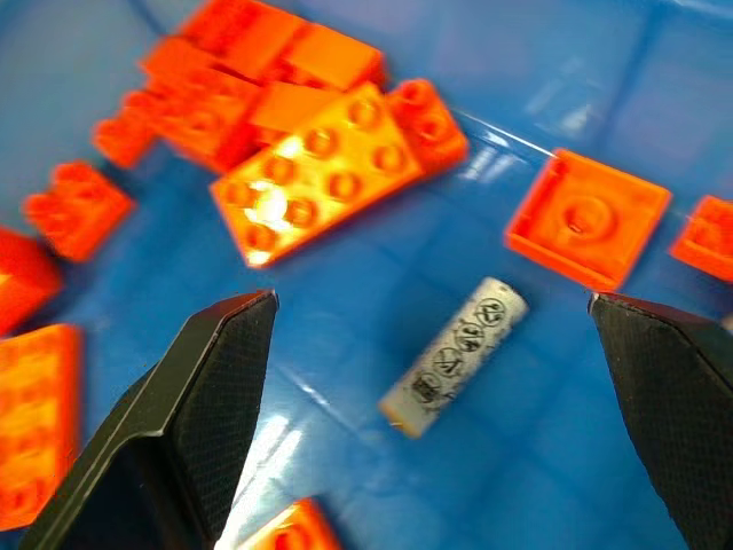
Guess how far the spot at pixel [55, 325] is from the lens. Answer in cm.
around 15.2 centimeters

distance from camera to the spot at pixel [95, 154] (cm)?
around 18.6 centimeters

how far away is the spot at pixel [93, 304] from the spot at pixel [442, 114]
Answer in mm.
around 138 millimeters

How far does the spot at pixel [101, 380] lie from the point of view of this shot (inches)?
around 5.9 inches

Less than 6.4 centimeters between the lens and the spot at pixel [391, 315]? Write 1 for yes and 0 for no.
0

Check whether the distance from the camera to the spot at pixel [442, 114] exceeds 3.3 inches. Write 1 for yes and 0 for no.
1

